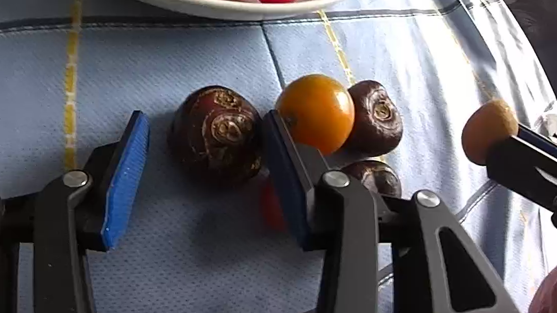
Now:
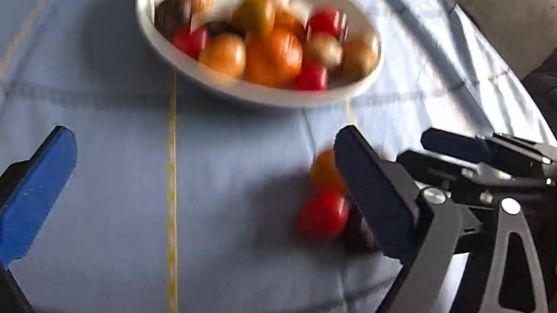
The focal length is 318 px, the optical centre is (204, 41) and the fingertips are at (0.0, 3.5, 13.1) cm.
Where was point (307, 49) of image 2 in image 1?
out of view
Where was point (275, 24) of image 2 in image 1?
out of view
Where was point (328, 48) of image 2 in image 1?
out of view
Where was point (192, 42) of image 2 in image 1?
out of view
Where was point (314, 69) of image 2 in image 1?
out of view
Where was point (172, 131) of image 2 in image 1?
[73, 57]
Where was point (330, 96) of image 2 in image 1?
[300, 4]
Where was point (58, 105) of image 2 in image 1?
out of view
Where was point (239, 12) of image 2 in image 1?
out of view
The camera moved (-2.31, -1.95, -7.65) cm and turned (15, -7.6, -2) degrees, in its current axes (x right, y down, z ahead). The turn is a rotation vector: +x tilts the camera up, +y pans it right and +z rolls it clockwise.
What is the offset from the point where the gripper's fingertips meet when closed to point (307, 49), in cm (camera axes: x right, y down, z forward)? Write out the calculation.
Match in image 1: out of view, so can't triangulate
Estimated depth ≈ 26.1 cm
Right of the camera ≈ 8.8 cm
Down from the camera ≈ 0.6 cm
From the fingertips = (right, down, depth) - fingertips = (8.8, 0.6, 26.1) - (0.0, 3.5, 13.1) = (8.8, -2.9, 13.0) cm
Between the fingers? no
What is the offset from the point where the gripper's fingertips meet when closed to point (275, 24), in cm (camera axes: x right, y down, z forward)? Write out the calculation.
Match in image 1: out of view, so can't triangulate
Estimated depth ≈ 28.2 cm
Right of the camera = (x - centre x) · depth / focal length = (275 - 204) · 28.2 / 318 = 6.3 cm
Down from the camera = (y - centre y) · depth / focal length = (24 - 41) · 28.2 / 318 = -1.5 cm
From the fingertips = (right, down, depth) - fingertips = (6.3, -1.5, 28.2) - (0.0, 3.5, 13.1) = (6.3, -5.0, 15.1) cm
Between the fingers? no
